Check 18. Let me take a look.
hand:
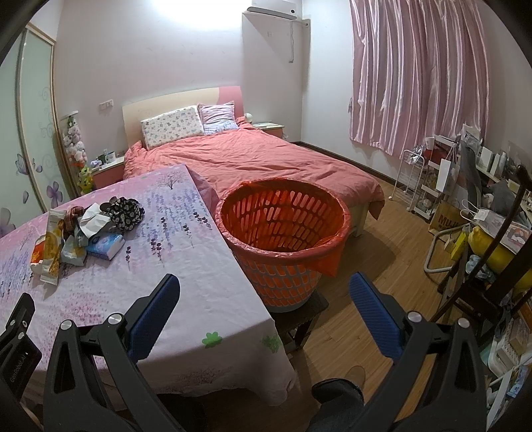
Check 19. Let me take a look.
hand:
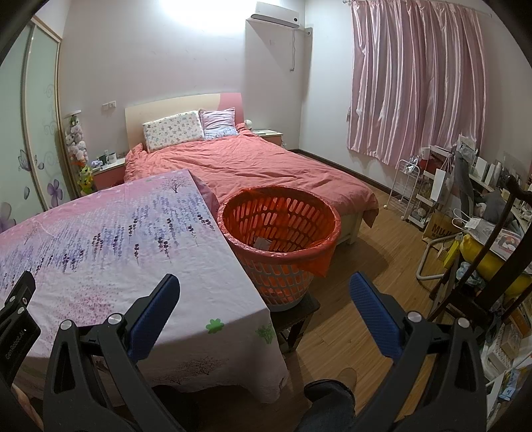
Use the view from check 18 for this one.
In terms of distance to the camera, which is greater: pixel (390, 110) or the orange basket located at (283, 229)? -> pixel (390, 110)
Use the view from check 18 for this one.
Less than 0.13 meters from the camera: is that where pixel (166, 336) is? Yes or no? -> no
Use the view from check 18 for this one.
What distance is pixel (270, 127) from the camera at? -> 2.42 meters
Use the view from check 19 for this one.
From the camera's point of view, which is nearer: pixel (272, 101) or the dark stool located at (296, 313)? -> the dark stool located at (296, 313)
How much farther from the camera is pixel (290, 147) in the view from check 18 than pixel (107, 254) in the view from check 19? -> 1.28 meters
